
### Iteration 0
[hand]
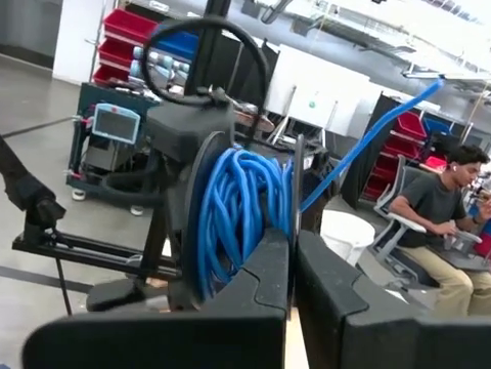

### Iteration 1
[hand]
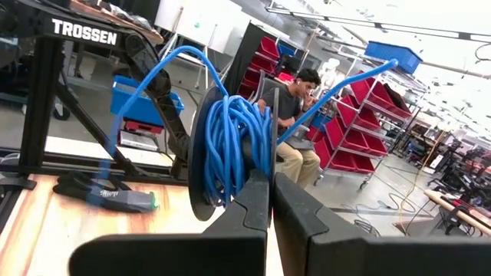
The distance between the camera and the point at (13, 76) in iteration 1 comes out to 2.1 metres.
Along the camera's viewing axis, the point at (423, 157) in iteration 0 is 4.4 metres out.
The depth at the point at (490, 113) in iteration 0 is 5.0 metres.
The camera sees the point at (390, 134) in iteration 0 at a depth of 4.6 metres.
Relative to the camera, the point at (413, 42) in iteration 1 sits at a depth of 4.4 metres.
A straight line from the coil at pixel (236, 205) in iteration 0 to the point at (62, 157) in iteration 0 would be 3.6 metres long.
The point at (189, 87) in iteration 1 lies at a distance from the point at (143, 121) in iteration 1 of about 3.2 metres.
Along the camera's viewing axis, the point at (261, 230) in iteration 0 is 0.1 metres out.
